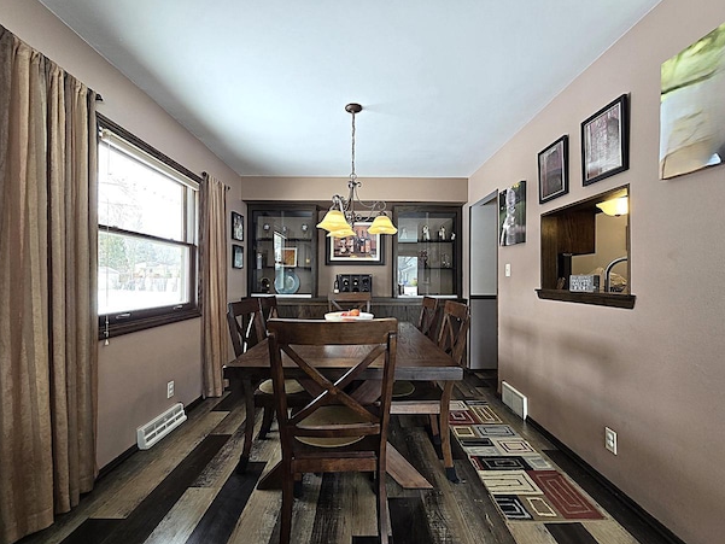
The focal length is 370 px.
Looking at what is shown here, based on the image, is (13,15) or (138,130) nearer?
(13,15)

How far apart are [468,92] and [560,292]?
1.52m

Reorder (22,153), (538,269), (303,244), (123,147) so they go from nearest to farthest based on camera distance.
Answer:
(22,153), (123,147), (538,269), (303,244)

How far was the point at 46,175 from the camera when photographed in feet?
5.69

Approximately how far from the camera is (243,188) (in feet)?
15.7

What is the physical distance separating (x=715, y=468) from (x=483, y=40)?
2.22 meters

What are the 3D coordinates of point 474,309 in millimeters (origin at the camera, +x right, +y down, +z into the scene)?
(1416, 473, 4693)

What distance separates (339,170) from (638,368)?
360 cm

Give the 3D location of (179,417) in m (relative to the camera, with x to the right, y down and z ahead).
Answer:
(-1.46, 1.17, 2.93)

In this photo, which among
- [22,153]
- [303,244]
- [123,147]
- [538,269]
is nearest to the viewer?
[22,153]

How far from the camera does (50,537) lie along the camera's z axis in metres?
1.64

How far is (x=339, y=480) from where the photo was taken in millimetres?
2134

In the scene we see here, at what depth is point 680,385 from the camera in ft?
5.32

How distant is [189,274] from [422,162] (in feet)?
8.93

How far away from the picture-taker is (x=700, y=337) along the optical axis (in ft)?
5.04

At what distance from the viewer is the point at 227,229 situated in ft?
13.9

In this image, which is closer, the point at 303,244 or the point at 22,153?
the point at 22,153

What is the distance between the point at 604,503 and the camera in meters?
1.93

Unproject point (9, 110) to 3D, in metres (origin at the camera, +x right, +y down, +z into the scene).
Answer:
(-1.50, -0.68, 1.57)

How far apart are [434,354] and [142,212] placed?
7.69 feet

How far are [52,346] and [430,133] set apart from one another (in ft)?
10.1

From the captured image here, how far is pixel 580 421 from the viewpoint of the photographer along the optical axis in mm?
2320

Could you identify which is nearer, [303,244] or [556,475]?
[556,475]
